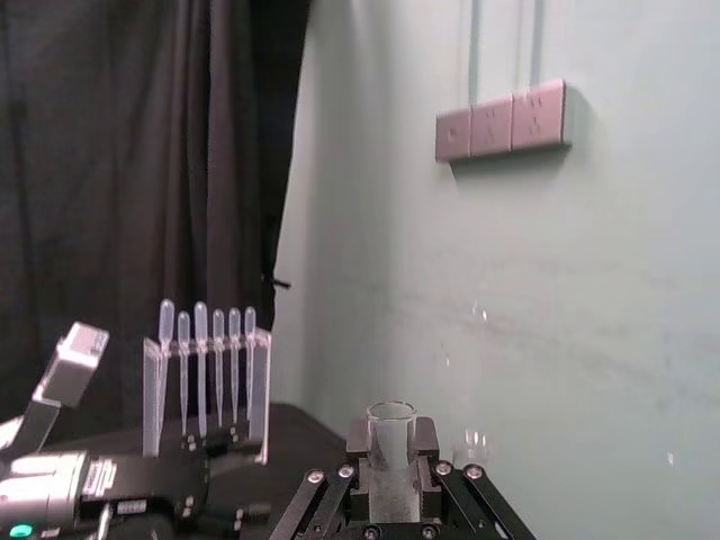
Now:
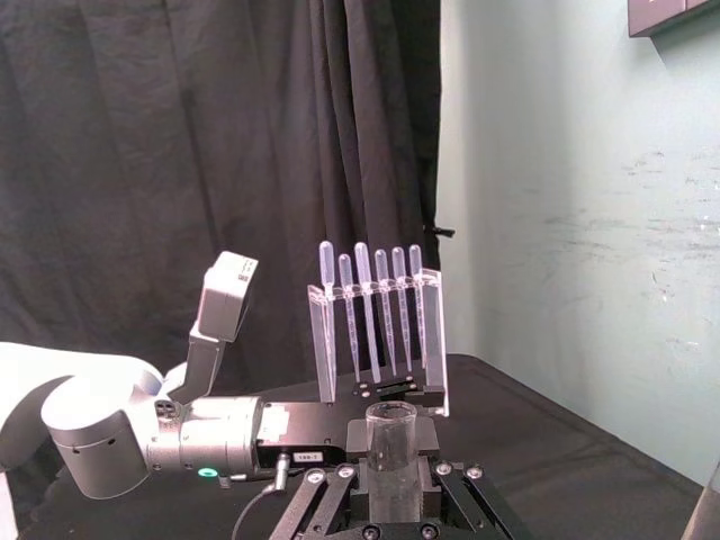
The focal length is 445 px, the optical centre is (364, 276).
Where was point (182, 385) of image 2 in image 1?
[11, 445]
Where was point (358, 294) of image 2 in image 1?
[193, 351]
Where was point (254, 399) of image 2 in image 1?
[82, 455]
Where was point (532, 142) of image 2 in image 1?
[363, 219]
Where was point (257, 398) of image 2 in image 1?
[84, 453]
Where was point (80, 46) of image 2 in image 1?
out of view
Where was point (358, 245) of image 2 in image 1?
[198, 306]
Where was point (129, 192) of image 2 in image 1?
out of view
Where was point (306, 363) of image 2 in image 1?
[124, 406]
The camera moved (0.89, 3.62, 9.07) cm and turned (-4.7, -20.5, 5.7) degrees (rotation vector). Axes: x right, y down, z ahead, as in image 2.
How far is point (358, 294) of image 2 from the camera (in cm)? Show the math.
In image 1: (193, 351)
Lens distortion: small
With the camera's turn undone = (193, 351) rotated by (4.7, 20.5, -5.7) degrees = (366, 318)
Parallax in y = 318 - 294 = 24 px
Pixels from centre = 318 - 276 = 42 px
Depth = (focal length * move down - pixels from centre * move ahead) / parallax = (445 * 3.62 - 42 * 9.07) / 24 = (1610.9 - 380.94) / 24 = 1229.96 / 24 = 51.2 cm
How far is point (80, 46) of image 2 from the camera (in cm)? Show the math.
In image 1: out of view, so can't triangulate
Estimated depth ~ 103.5 cm
